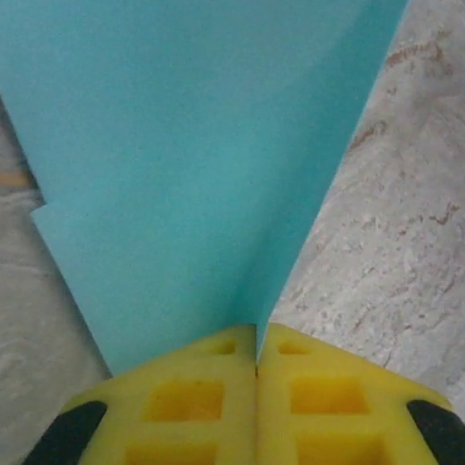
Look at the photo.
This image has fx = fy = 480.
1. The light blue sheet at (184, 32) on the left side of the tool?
Yes
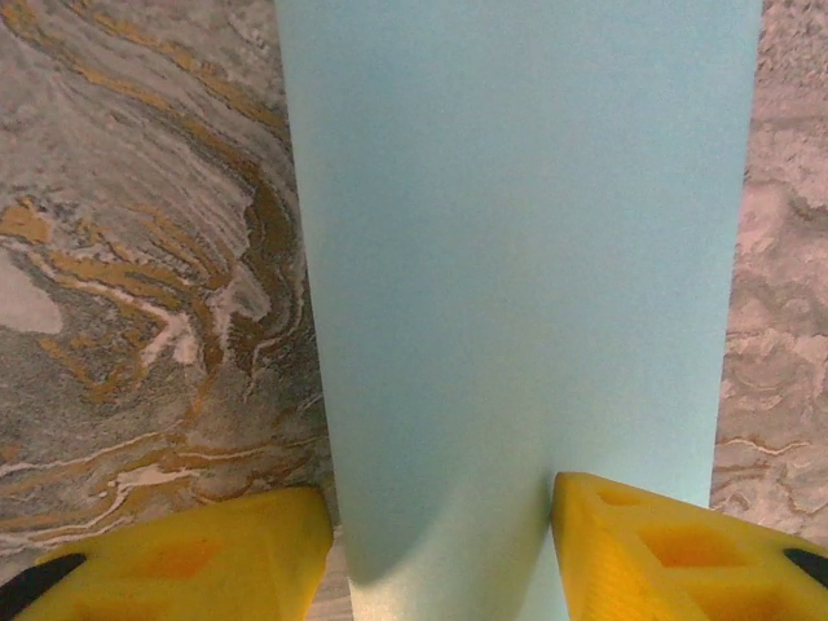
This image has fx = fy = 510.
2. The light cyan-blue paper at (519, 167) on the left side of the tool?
No
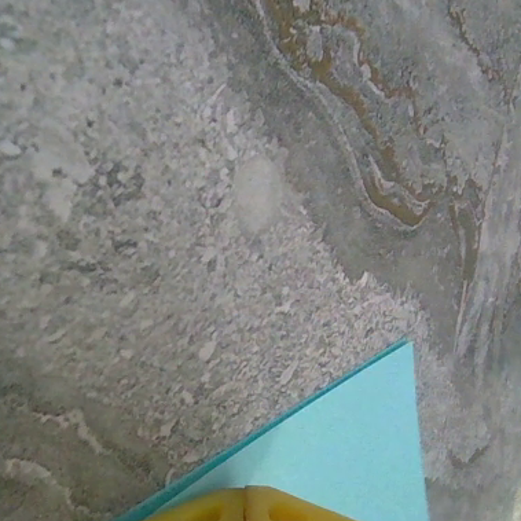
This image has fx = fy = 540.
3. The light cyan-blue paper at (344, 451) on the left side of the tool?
No
